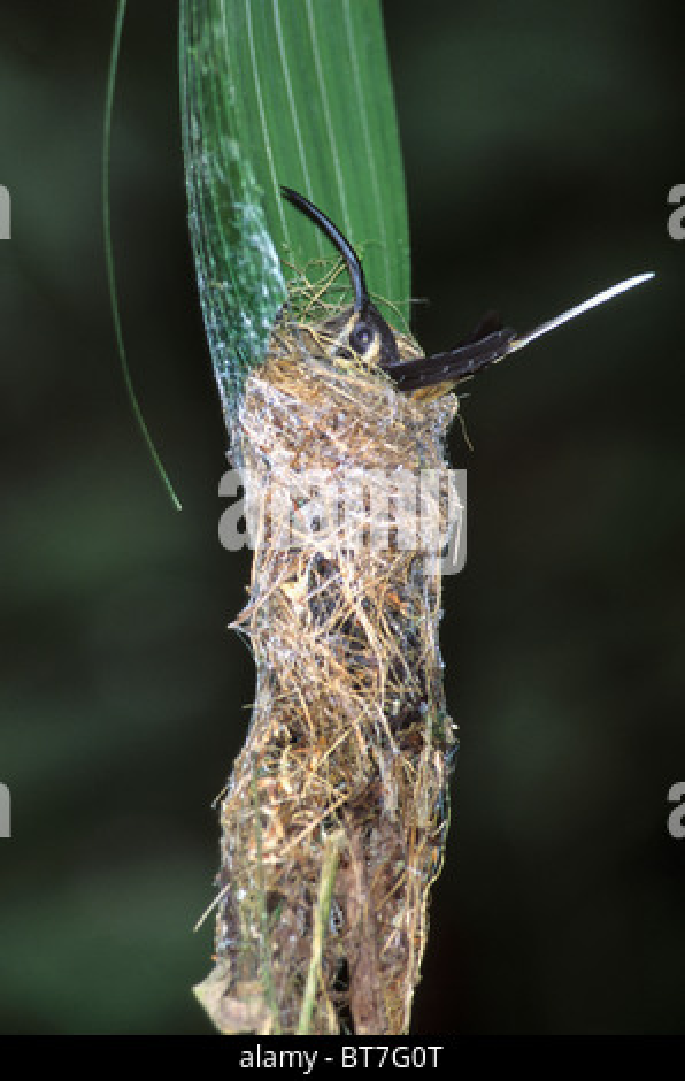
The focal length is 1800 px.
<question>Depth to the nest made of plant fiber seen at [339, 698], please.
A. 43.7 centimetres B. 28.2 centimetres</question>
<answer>A</answer>
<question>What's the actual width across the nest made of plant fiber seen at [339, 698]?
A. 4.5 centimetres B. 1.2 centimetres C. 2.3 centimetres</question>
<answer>A</answer>
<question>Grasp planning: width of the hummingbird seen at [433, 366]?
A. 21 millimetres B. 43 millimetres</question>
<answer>B</answer>
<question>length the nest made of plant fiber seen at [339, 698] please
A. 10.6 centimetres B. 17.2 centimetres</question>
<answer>B</answer>
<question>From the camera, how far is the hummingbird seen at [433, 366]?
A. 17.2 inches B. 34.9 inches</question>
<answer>A</answer>
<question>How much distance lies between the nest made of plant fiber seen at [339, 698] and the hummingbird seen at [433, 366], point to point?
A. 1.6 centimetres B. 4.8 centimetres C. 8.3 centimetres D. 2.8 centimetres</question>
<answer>C</answer>
